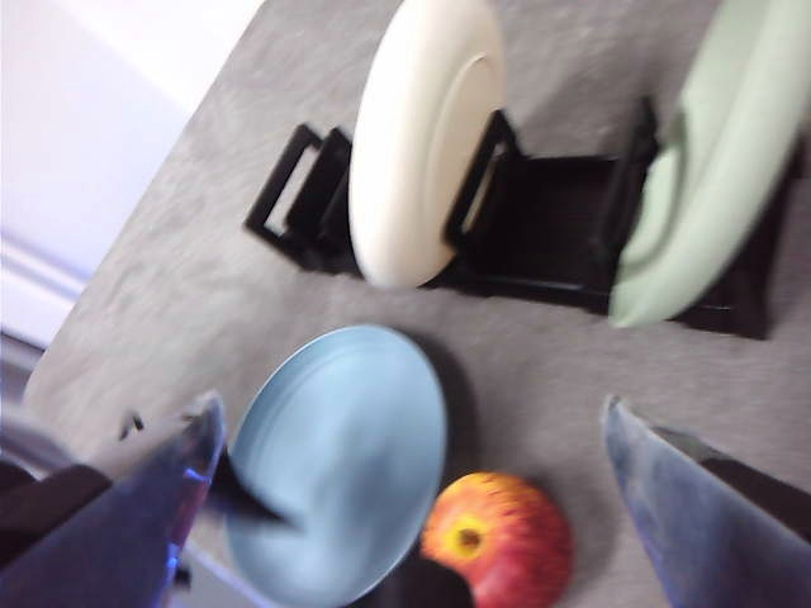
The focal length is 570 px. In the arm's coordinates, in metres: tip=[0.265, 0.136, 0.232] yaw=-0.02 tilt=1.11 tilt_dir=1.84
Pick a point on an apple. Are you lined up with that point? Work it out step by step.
Apple: pixel (501, 533)
Spot straight below the gripper: (631, 590)
Gap right in the picture: about -0.042 m
Gap up in the picture: about 0.017 m
Picture right, in the arm's axes = (cos(yaw), sin(yaw)) = (cos(-0.02), sin(-0.02)) = (1.000, -0.020)
Picture up, in the arm's axes = (-sin(yaw), cos(yaw)) = (0.020, 1.000)
Move = gap right * picture right + gap up * picture up = -0.042 * (1.000, -0.020) + 0.017 * (0.020, 1.000) = (-0.042, 0.018) m
Target = tip + move = (0.265, 0.136) + (-0.042, 0.018) = (0.223, 0.154) m
Distance to move = sqrt((-0.042)^2 + 0.018^2) = 0.046 m
Lined up (within 0.02 m)? 0.046 >= 0.02, so no
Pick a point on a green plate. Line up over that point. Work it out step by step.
Green plate: pixel (710, 166)
Spot straight below the gripper: (631, 590)
Gap right in the picture: about 0.085 m
Gap up in the picture: about 0.096 m
Picture right, in the arm's axes = (cos(yaw), sin(yaw)) = (cos(-0.02), sin(-0.02)) = (1.000, -0.020)
Picture up, in the arm's axes = (-sin(yaw), cos(yaw)) = (0.020, 1.000)
Move = gap right * picture right + gap up * picture up = 0.085 * (1.000, -0.020) + 0.096 * (0.020, 1.000) = (0.087, 0.094) m
Target = tip + move = (0.265, 0.136) + (0.087, 0.094) = (0.352, 0.230) m
Distance to move = sqrt(0.087^2 + 0.094^2) = 0.128 m
Lined up before moving (within 0.02 m)? 0.128 >= 0.02, so no
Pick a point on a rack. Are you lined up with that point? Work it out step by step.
Rack: pixel (558, 242)
Spot straight below the gripper: (631, 590)
Gap right in the picture: about 0.003 m
Gap up in the picture: about 0.218 m
Picture right, in the arm's axes = (cos(yaw), sin(yaw)) = (cos(-0.02), sin(-0.02)) = (1.000, -0.020)
Picture up, in the arm's axes = (-sin(yaw), cos(yaw)) = (0.020, 1.000)
Move = gap right * picture right + gap up * picture up = 0.003 * (1.000, -0.020) + 0.218 * (0.020, 1.000) = (0.007, 0.218) m
Target = tip + move = (0.265, 0.136) + (0.007, 0.218) = (0.272, 0.354) m
Distance to move = sqrt(0.007^2 + 0.218^2) = 0.218 m
Lined up (within 0.02 m)? 0.218 >= 0.02, so no
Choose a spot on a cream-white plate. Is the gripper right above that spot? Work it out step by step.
Cream-white plate: pixel (418, 141)
Spot straight below the gripper: (631, 590)
Gap right in the picture: about -0.030 m
Gap up in the picture: about 0.186 m
Picture right, in the arm's axes = (cos(yaw), sin(yaw)) = (cos(-0.02), sin(-0.02)) = (1.000, -0.020)
Picture up, in the arm's axes = (-sin(yaw), cos(yaw)) = (0.020, 1.000)
Move = gap right * picture right + gap up * picture up = -0.030 * (1.000, -0.020) + 0.186 * (0.020, 1.000) = (-0.026, 0.187) m
Target = tip + move = (0.265, 0.136) + (-0.026, 0.187) = (0.239, 0.323) m
Distance to move = sqrt((-0.026)^2 + 0.187^2) = 0.189 m
Lined up (within 0.02 m)? 0.189 >= 0.02, so no
